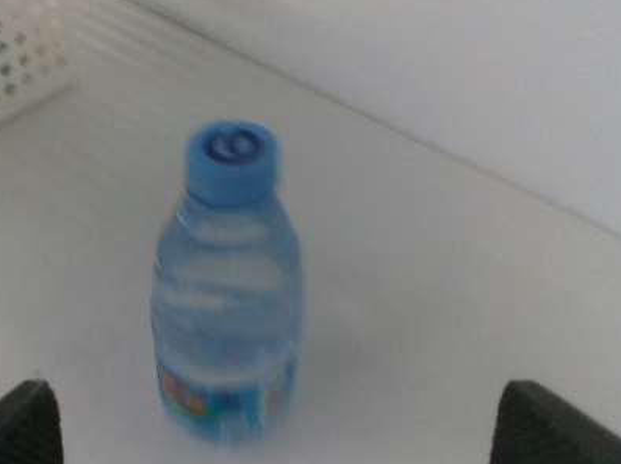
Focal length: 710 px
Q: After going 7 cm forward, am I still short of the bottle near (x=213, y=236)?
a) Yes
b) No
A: a)
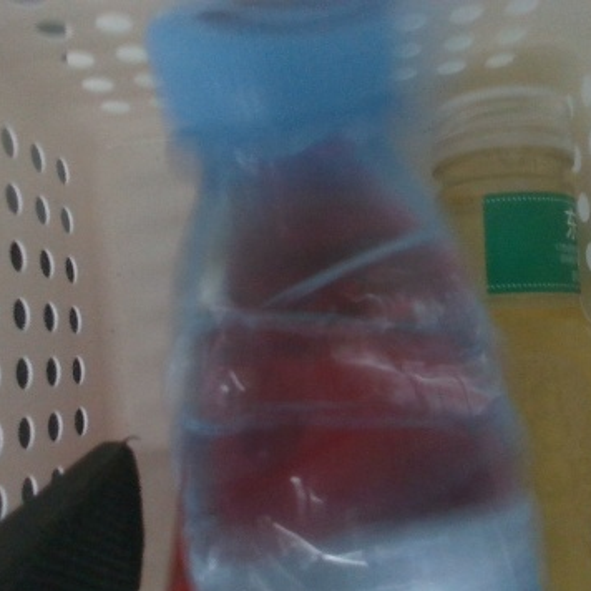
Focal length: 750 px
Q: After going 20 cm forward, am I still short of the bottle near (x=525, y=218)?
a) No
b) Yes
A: a)
